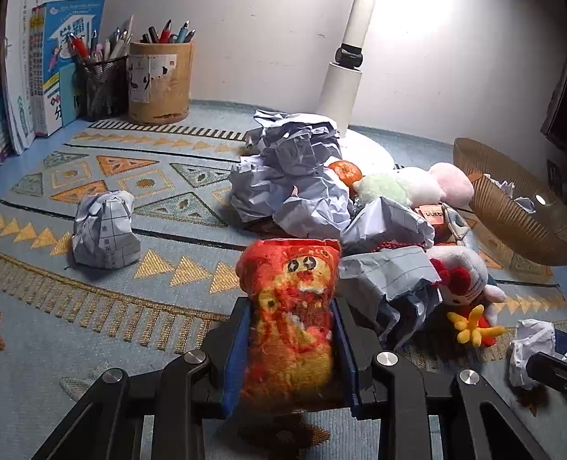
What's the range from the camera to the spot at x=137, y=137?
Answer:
approx. 31.5 centimetres
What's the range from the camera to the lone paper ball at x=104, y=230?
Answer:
approx. 14.4 centimetres
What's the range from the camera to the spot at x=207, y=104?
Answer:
approx. 41.8 centimetres
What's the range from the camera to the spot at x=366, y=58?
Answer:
approx. 35.9 centimetres
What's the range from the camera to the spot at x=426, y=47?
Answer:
approx. 33.1 centimetres
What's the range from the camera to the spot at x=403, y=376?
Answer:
approx. 6.6 centimetres
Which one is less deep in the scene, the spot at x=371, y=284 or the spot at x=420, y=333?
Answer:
the spot at x=371, y=284
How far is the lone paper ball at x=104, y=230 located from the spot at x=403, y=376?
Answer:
approx. 16.7 centimetres
